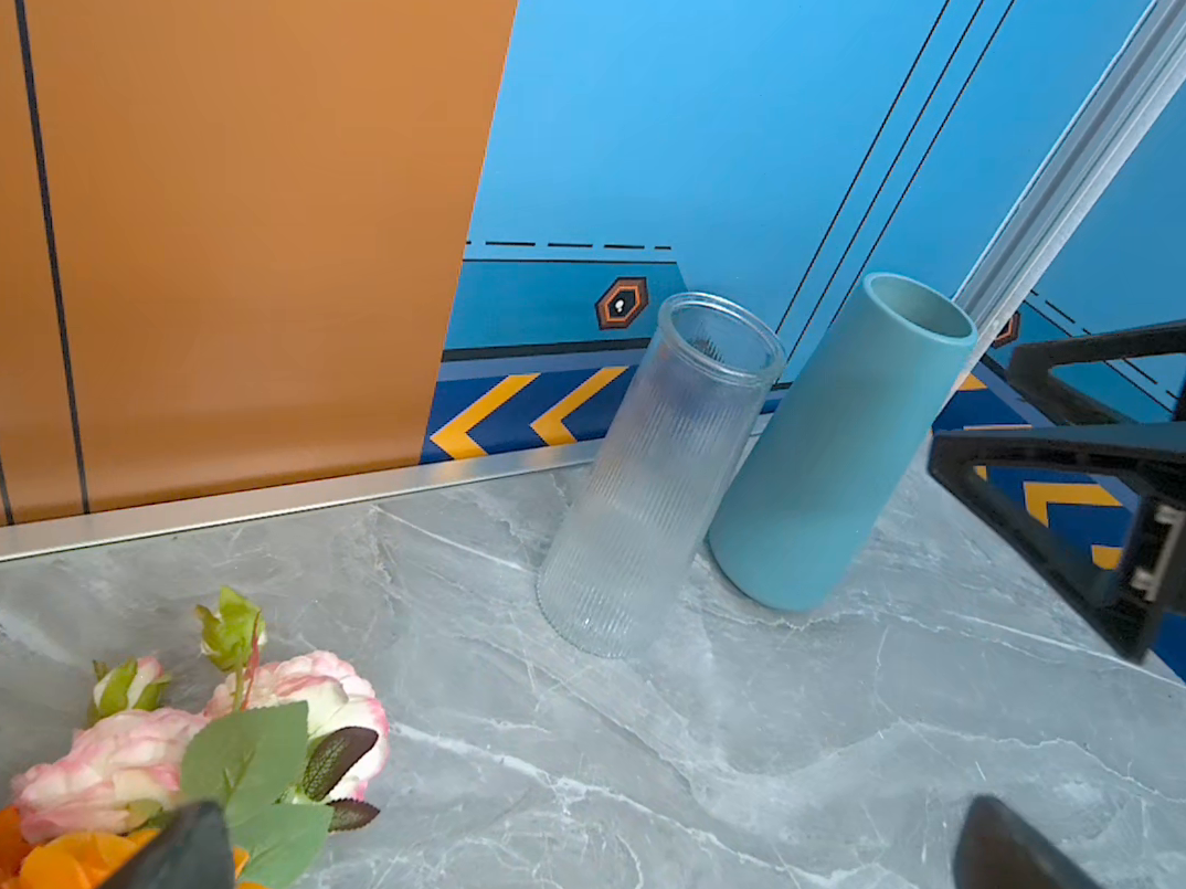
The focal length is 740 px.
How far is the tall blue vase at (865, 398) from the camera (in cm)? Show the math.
Physical size: about 22.0 cm
Endpoints: (749, 596), (930, 290)
Size in the image = sqrt((930 - 749)^2 + (596 - 290)^2) = 356 px
Depth = focal length * physical size / size in the image = 740 * 22.0 / 356 = 45.7 cm
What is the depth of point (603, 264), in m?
0.511
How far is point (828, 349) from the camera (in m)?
0.446
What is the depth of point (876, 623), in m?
0.549
